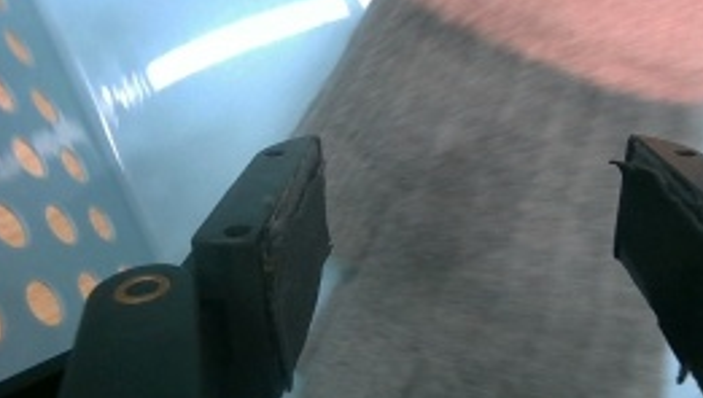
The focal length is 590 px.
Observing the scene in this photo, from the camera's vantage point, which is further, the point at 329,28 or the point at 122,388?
the point at 329,28

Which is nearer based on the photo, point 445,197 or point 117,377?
point 117,377

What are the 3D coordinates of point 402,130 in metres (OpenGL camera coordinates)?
(0.018, 0.024, -0.205)

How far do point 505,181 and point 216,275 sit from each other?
145 millimetres

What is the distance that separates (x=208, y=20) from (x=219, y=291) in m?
0.161

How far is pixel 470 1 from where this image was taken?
0.207 m

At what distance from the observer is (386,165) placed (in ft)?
0.672

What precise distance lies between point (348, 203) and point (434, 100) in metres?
0.047

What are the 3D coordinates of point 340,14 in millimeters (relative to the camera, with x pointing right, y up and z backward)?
(-3, 68, -216)

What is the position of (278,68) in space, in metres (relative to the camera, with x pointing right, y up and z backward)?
(-0.026, 0.048, -0.218)

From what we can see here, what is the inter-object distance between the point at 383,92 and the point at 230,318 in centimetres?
14.1

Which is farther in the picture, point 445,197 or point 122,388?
point 445,197

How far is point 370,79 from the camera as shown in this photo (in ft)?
0.689

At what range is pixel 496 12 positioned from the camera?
8.12 inches

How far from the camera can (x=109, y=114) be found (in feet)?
0.711

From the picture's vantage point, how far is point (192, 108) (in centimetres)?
21.8

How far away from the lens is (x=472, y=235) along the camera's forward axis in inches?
8.07

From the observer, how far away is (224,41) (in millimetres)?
218

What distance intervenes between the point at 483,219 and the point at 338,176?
0.053 m

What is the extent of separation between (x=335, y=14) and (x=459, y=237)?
93 mm

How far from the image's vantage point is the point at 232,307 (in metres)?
0.080
